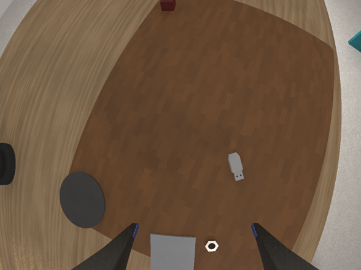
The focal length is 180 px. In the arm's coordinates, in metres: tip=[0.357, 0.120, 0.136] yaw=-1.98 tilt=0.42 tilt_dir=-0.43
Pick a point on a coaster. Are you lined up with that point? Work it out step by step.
Coaster: pixel (82, 199)
Spot straight below the gripper: (194, 202)
Gap right in the picture: about -0.170 m
Gap up in the picture: about -0.006 m
Picture right, in the arm's axes = (cos(yaw), sin(yaw)) = (cos(-1.98), sin(-1.98)) = (-0.398, -0.917)
Picture up, in the arm's axes = (-sin(yaw), cos(yaw)) = (0.917, -0.398)
Move = gap right * picture right + gap up * picture up = -0.170 * (-0.398, -0.917) + (-0.006) * (0.917, -0.398) = (0.062, 0.158) m
Goal = tip + move = (0.357, 0.120) + (0.062, 0.158) = (0.419, 0.278) m
Length of the move = sqrt(0.062^2 + 0.158^2) = 0.170 m
Lined up (within 0.02 m)? 0.170 >= 0.02, so no
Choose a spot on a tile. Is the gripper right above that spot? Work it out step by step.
Tile: pixel (173, 253)
Spot straight below the gripper: (194, 202)
Gap right in the picture: about -0.031 m
Gap up in the picture: about -0.078 m
Picture right, in the arm's axes = (cos(yaw), sin(yaw)) = (cos(-1.98), sin(-1.98)) = (-0.398, -0.917)
Picture up, in the arm's axes = (-sin(yaw), cos(yaw)) = (0.917, -0.398)
Move = gap right * picture right + gap up * picture up = -0.031 * (-0.398, -0.917) + (-0.078) * (0.917, -0.398) = (-0.059, 0.059) m
Goal = tip + move = (0.357, 0.120) + (-0.059, 0.059) = (0.298, 0.179) m
Length of the move = sqrt((-0.059)^2 + 0.059^2) = 0.083 m
Lined up (within 0.02 m)? 0.083 >= 0.02, so no
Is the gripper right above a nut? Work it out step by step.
Nut: pixel (209, 242)
Spot straight below the gripper: (194, 202)
Gap right in the picture: about 0.021 m
Gap up in the picture: about -0.056 m
Picture right, in the arm's axes = (cos(yaw), sin(yaw)) = (cos(-1.98), sin(-1.98)) = (-0.398, -0.917)
Picture up, in the arm's axes = (-sin(yaw), cos(yaw)) = (0.917, -0.398)
Move = gap right * picture right + gap up * picture up = 0.021 * (-0.398, -0.917) + (-0.056) * (0.917, -0.398) = (-0.060, 0.003) m
Goal = tip + move = (0.357, 0.120) + (-0.060, 0.003) = (0.297, 0.123) m
Length of the move = sqrt((-0.060)^2 + 0.003^2) = 0.060 m
Lined up (within 0.02 m)? 0.060 >= 0.02, so no
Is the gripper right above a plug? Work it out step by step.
Plug: pixel (236, 166)
Spot straight below the gripper: (194, 202)
Gap right in the picture: about 0.055 m
Gap up in the picture: about 0.049 m
Picture right, in the arm's axes = (cos(yaw), sin(yaw)) = (cos(-1.98), sin(-1.98)) = (-0.398, -0.917)
Picture up, in the arm's axes = (-sin(yaw), cos(yaw)) = (0.917, -0.398)
Move = gap right * picture right + gap up * picture up = 0.055 * (-0.398, -0.917) + 0.049 * (0.917, -0.398) = (0.023, -0.070) m
Goal = tip + move = (0.357, 0.120) + (0.023, -0.070) = (0.380, 0.050) m
Length of the move = sqrt(0.023^2 + (-0.070)^2) = 0.074 m
Lined up (within 0.02 m)? 0.074 >= 0.02, so no
